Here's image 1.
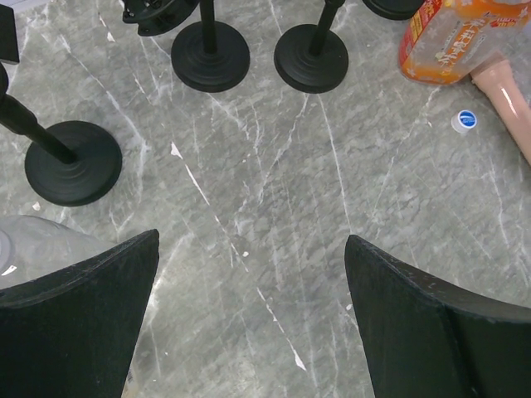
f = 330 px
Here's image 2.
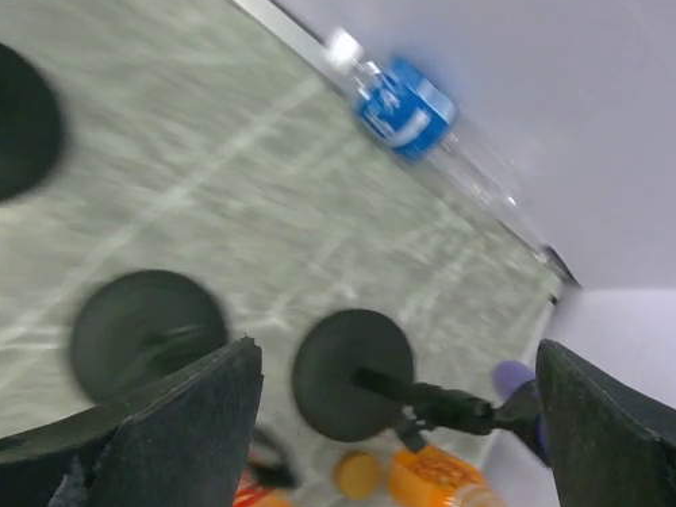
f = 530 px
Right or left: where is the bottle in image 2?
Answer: right
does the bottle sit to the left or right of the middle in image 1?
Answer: right
